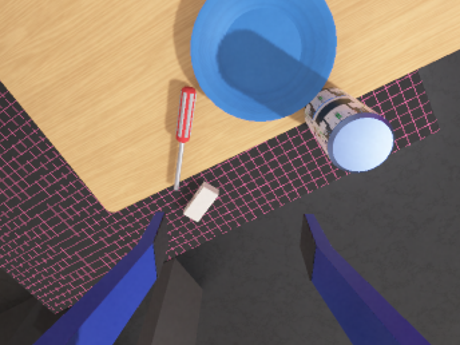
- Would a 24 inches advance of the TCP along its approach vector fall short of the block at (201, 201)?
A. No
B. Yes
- A
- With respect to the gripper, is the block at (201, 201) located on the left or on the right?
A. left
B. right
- A
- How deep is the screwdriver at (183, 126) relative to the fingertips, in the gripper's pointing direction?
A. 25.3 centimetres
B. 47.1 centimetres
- A
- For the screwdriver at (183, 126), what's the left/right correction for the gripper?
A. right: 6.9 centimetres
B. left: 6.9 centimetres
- B
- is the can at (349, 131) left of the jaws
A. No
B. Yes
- A
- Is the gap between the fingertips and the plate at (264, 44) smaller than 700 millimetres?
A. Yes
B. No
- A
